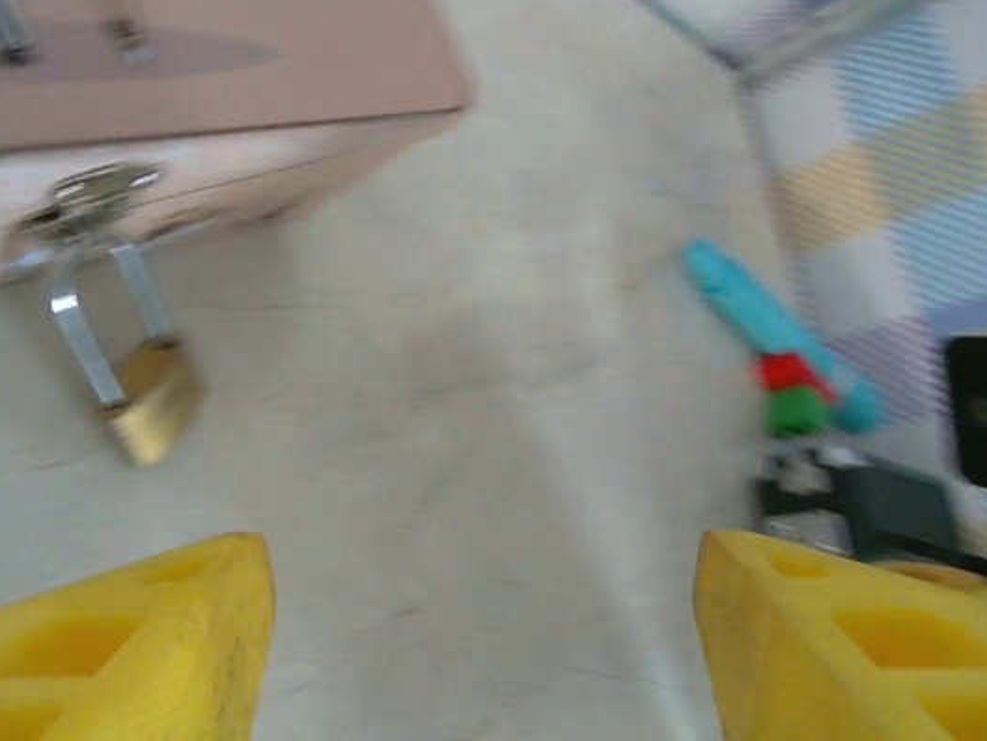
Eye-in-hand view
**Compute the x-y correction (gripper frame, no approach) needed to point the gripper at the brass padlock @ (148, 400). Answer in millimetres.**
You'd move 86 millimetres left and 35 millimetres down.

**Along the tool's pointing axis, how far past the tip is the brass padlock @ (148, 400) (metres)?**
Looks like 0.090 metres.

